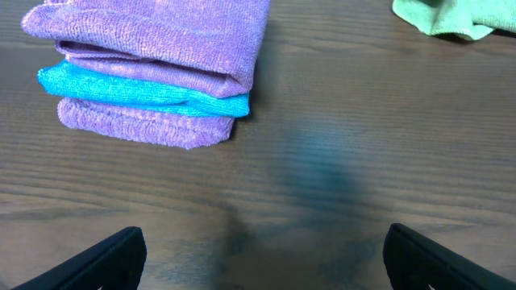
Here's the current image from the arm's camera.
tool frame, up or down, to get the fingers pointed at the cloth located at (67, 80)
up
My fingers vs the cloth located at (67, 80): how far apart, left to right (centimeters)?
left 14.1 centimeters
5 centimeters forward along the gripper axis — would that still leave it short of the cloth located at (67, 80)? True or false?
true
